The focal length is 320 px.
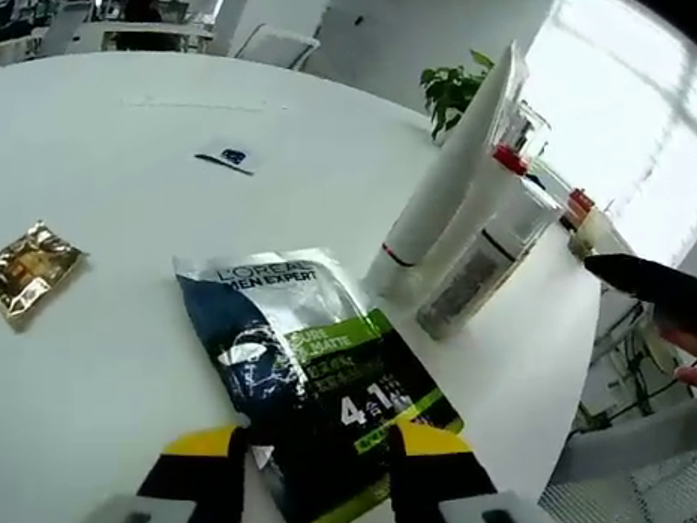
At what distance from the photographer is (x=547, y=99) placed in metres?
1.805

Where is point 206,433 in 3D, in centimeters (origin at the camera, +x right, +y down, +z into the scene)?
(-4.8, 5.9, 8.8)

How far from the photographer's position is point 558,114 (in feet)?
5.842

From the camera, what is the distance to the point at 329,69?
308.8 cm

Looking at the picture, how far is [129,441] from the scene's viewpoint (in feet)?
0.295

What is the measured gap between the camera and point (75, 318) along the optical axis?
0.113 m

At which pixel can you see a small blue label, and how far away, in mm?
[228,158], 290 mm

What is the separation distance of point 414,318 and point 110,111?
42.5 centimetres

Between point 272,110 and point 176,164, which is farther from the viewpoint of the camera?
point 272,110

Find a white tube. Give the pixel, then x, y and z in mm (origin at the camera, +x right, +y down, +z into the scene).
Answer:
(453,173), at (61, -51, 171)

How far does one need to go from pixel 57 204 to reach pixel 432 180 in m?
0.260

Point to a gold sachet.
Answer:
(26, 270)

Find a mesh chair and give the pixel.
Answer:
(640, 510)

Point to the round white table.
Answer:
(56, 420)

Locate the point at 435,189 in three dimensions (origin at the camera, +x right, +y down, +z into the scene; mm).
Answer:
(52, -43, 182)

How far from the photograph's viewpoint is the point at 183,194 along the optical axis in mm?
221

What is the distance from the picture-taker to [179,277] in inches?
6.31

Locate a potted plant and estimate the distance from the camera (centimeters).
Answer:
[453,83], 79.8 centimeters

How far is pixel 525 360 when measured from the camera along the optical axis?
25.4cm

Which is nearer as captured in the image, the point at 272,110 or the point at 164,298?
the point at 164,298

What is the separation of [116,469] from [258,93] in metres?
0.625

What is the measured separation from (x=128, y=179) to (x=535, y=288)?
50.1 cm

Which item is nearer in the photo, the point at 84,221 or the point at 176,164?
the point at 84,221
